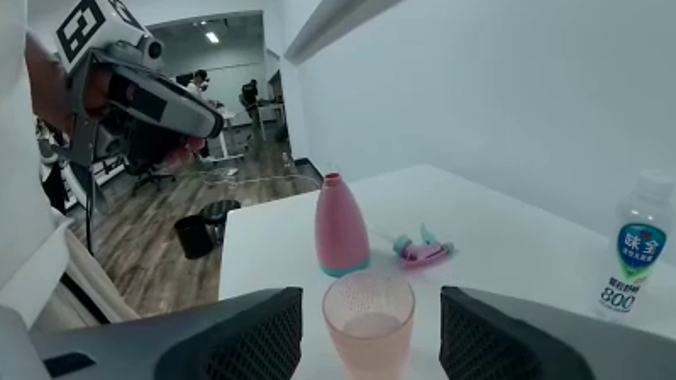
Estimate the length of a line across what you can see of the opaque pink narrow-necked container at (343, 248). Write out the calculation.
Real span ~ 7.1 cm
Edges: (315, 224), (365, 224)
Span in the image = 365 - 315 = 50 px
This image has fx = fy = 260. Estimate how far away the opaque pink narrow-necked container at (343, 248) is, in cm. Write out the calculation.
Distance = focal length * real span / span in the image = 260 * 7.1 / 50 = 36.9 cm
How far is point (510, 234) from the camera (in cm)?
41.4
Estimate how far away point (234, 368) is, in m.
0.057
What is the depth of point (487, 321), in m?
0.065
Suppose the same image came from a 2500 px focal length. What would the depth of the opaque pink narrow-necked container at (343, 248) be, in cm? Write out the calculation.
Distance = focal length * real span / span in the image = 2500 * 7.1 / 50 = 355.0 cm
